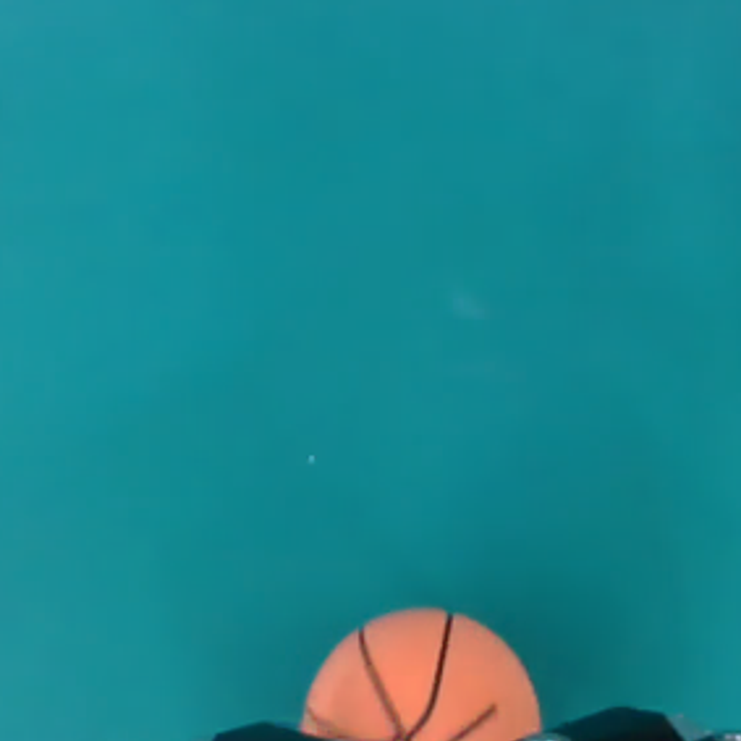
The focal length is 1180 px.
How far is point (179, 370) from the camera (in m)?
0.33
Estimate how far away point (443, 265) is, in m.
0.33
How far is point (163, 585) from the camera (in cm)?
32.9
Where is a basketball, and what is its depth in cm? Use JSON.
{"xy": [422, 692], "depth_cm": 27.5}
